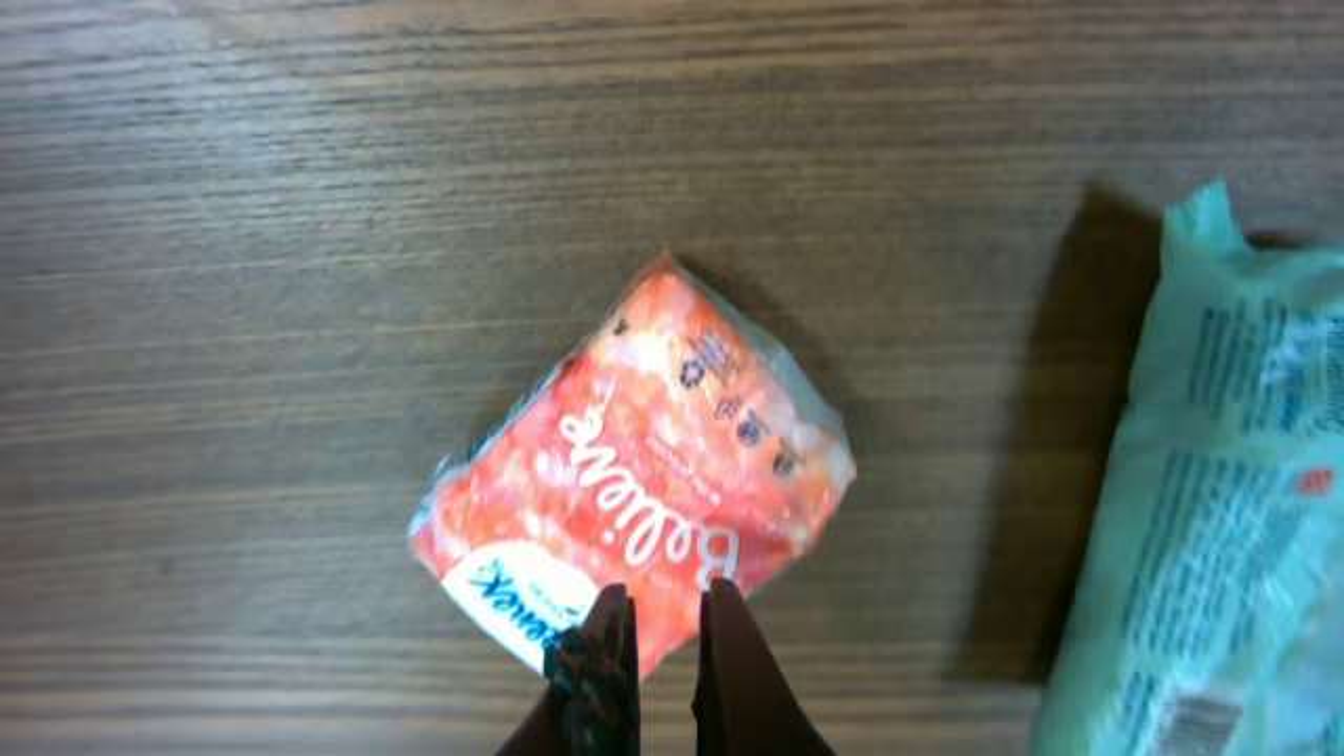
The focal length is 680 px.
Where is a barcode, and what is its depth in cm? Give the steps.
Position in the image: (1198, 723)
Edge pixels: (1160, 725), (1235, 725)
Size in the image = 1235 - 1160 = 75 px
Actual size: about 1.4 cm
Depth = focal length * actual size / size in the image = 680 * 1.4 / 75 = 12.7 cm
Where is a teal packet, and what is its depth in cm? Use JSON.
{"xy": [1202, 654], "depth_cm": 12.9}
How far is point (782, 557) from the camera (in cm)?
12.3
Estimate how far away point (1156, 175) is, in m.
0.135
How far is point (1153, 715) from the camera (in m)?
0.133
